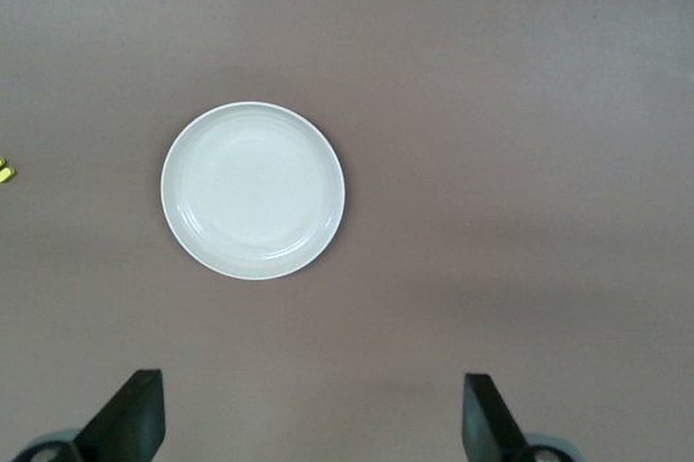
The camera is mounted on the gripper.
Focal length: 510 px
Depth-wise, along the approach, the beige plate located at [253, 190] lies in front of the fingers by 42.0 cm.
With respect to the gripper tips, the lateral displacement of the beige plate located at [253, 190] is 9.6 cm to the left.
